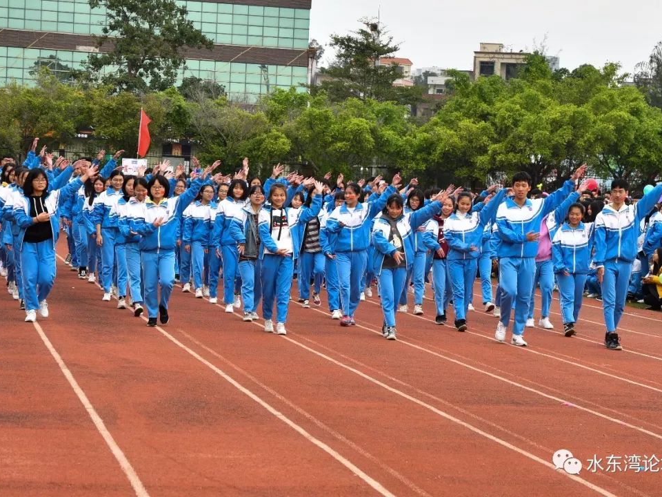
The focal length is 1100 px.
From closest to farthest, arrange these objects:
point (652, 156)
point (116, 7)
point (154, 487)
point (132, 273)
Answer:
point (154, 487), point (132, 273), point (652, 156), point (116, 7)

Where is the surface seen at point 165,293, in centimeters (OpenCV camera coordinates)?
(-205, 56, 1366)

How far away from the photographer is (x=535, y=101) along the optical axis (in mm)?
41844

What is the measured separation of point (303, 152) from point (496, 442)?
38700mm

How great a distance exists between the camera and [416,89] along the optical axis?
66.1m

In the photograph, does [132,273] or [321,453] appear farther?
[132,273]

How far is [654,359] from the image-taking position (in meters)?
13.2

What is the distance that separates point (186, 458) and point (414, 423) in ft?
7.03

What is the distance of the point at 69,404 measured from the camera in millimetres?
8531

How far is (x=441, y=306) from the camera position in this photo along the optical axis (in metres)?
15.6

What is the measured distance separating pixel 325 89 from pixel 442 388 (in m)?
54.5

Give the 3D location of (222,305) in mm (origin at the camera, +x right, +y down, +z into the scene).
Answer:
(-1654, 867, 16781)

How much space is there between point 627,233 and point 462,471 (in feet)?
22.0

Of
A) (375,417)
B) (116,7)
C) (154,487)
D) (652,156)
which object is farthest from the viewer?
(116,7)

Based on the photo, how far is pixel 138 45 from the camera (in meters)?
61.6

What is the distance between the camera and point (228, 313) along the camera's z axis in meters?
15.6

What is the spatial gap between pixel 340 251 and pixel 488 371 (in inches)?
162

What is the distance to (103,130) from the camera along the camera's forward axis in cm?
5050

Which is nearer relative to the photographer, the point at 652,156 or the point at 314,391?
the point at 314,391

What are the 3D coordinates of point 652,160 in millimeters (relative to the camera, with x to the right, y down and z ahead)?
(12081, -3302, 41375)

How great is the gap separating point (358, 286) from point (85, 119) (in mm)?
39335

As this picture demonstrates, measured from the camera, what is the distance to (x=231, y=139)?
48.5 metres

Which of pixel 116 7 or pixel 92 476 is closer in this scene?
pixel 92 476
